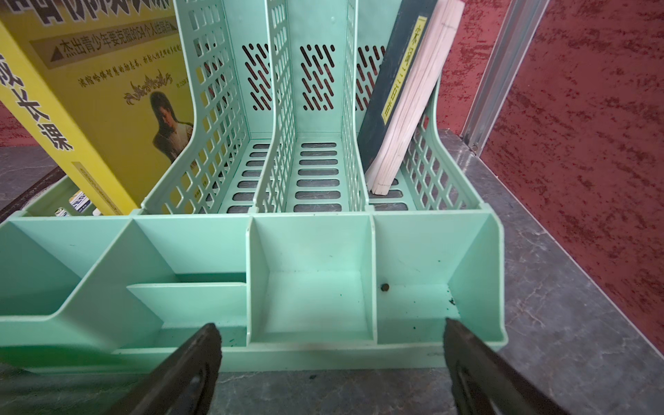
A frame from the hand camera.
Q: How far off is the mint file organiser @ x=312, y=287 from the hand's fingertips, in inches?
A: 3.9 in
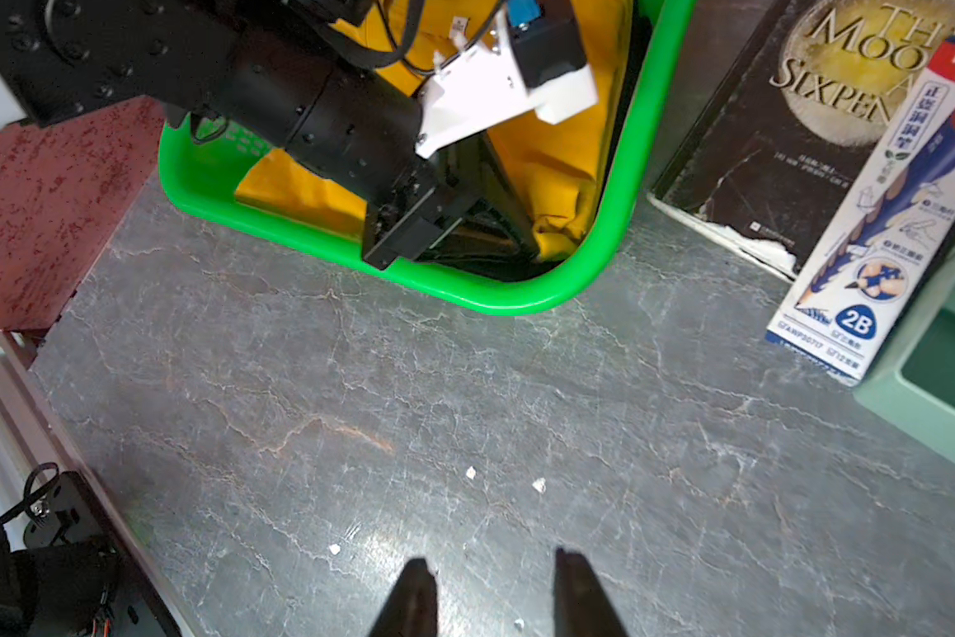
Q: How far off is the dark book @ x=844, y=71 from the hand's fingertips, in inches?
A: 14.7 in
